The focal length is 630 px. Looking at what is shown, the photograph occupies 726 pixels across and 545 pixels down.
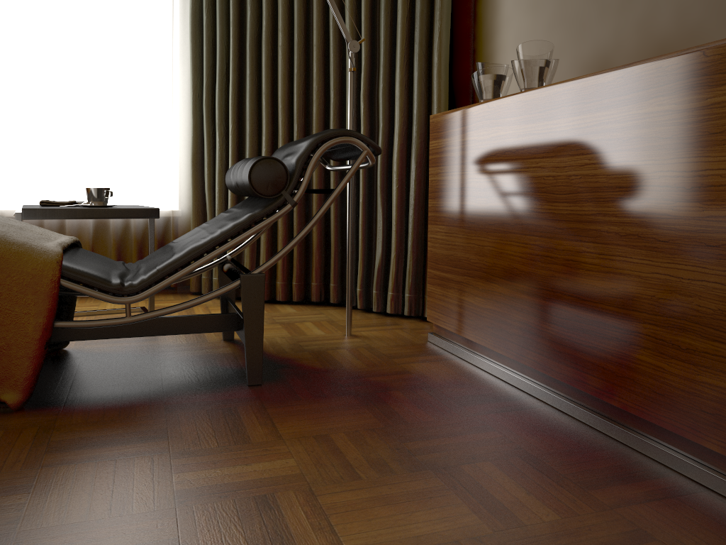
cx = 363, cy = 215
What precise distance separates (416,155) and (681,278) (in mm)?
1700

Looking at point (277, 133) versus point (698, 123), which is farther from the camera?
point (277, 133)

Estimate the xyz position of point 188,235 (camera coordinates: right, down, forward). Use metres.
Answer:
(-0.64, 0.07, 2.29)

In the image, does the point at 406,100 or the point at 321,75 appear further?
the point at 321,75

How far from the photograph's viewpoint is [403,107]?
295 cm

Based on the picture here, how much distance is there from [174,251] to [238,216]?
24 centimetres

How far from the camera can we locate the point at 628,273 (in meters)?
1.46

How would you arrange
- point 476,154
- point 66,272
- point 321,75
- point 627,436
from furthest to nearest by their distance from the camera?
point 321,75, point 476,154, point 66,272, point 627,436

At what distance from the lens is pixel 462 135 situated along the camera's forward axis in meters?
2.21

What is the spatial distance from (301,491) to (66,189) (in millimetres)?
2722

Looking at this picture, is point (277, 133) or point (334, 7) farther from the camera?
point (277, 133)

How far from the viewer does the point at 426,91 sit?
2.92m

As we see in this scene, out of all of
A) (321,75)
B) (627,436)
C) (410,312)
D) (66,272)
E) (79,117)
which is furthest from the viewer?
(79,117)

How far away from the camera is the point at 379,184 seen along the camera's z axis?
3.00m

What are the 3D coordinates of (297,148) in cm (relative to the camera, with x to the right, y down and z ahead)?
(-21, -22, 204)

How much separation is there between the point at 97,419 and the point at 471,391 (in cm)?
104

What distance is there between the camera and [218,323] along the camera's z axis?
7.13ft

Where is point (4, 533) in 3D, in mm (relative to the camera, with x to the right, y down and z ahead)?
(-614, 542, 1072)

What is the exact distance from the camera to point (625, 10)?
207 centimetres

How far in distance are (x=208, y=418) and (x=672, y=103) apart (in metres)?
1.34

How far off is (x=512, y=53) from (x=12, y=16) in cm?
257

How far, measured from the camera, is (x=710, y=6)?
176 cm

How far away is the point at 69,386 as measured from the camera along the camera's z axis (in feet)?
6.16
